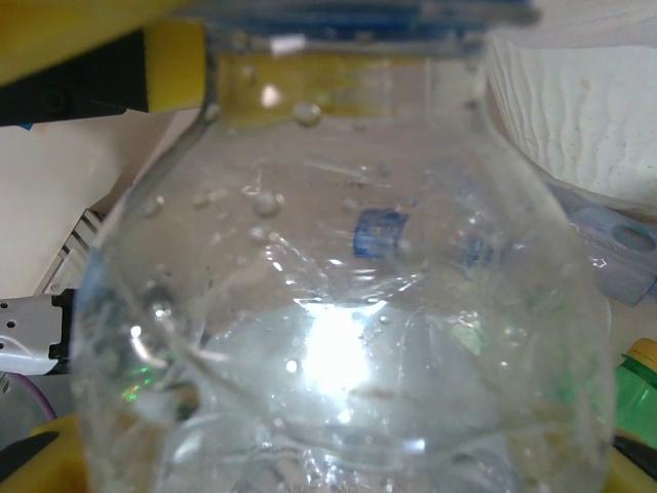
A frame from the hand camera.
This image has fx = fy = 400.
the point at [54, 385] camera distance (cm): 55.6
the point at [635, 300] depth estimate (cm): 26.8
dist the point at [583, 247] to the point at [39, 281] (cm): 76.2
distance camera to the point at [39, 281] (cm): 66.3
